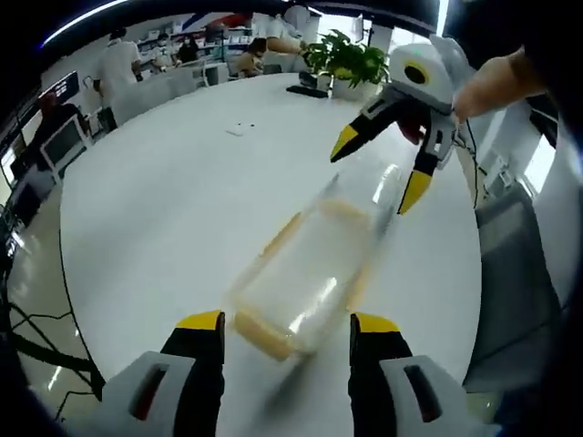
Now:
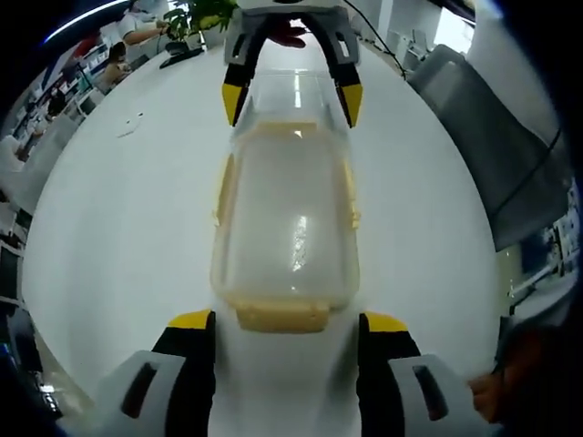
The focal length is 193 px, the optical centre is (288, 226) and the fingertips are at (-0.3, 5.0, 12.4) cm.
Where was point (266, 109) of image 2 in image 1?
[348, 189]
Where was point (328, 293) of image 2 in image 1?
[303, 338]
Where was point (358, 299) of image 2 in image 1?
[323, 355]
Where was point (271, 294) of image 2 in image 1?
[266, 317]
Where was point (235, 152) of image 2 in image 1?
[303, 212]
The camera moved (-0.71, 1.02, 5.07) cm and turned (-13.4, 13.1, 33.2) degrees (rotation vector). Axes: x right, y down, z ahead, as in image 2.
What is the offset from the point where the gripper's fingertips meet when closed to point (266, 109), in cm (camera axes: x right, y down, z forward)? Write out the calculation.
Match in image 1: (348, 189)
Lens distortion: too large to triangulate
Depth by eye ≈ 22.3 cm
Right of the camera ≈ -2.9 cm
Down from the camera ≈ -15.6 cm
Offset = (right, down, depth) − fingertips = (-2.9, -15.6, 22.3) − (-0.3, 5.0, 12.4) = (-2.6, -20.6, 9.9) cm
Between the fingers? no
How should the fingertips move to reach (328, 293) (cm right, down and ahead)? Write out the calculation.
Match in image 1: (303, 338)
Lens distortion: too large to triangulate
Depth by eye ≈ 13.7 cm
Right of the camera ≈ 3.0 cm
Down from the camera ≈ 5.1 cm
Offset = (right, down, depth) − fingertips = (3.0, 5.1, 13.7) − (-0.3, 5.0, 12.4) = (3.3, 0.1, 1.3) cm
Between the fingers? maybe
